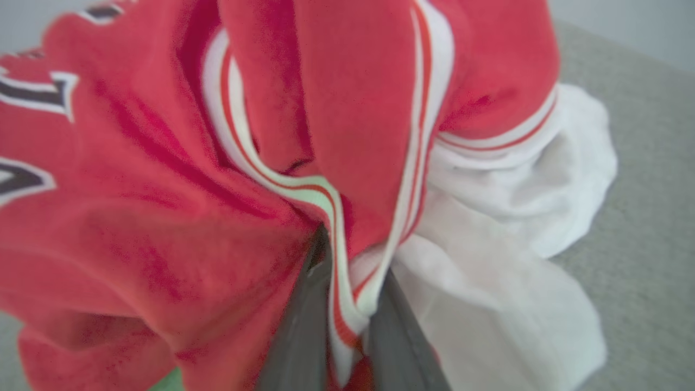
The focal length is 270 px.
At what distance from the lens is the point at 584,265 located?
11.0 cm

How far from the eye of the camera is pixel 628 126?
142 millimetres

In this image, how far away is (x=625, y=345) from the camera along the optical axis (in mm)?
97

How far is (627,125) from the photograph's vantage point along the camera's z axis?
14.3cm

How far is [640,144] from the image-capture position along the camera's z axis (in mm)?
137

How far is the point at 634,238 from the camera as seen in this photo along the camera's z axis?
0.12m

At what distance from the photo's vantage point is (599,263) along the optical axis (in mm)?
110

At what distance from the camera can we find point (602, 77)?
0.16 meters

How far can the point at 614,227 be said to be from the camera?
117 millimetres
